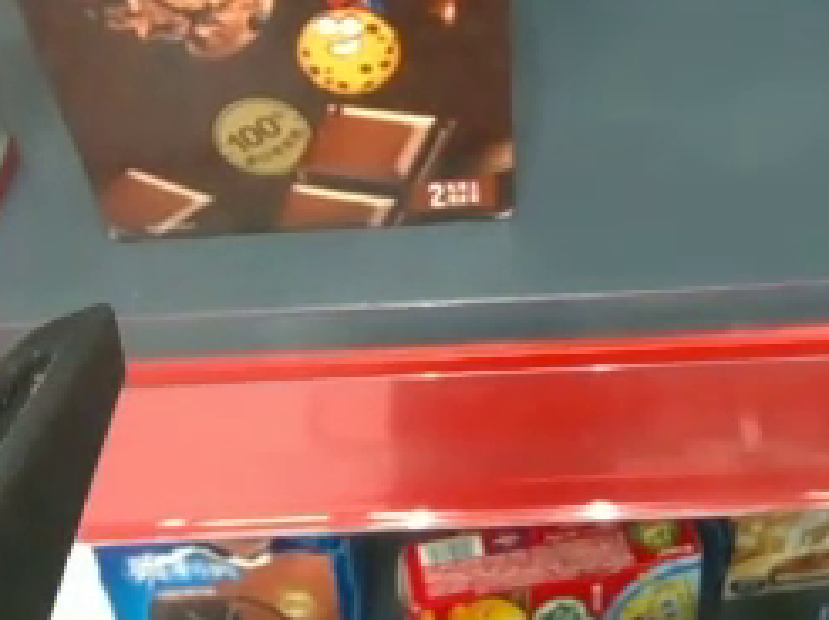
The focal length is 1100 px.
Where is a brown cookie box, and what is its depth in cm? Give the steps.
Pixel: (278, 1)
Edges: (22, 19), (510, 10)
Size in pixels = √((510 − 22)² + (19 − 10)²) = 488 px
Actual size ≈ 8.7 cm
Distance from the camera = focal length × actual size / size in pixels = 1100 × 8.7 / 488 = 19.6 cm
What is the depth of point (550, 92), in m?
0.26
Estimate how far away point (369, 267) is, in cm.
22.6
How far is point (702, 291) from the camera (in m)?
0.22
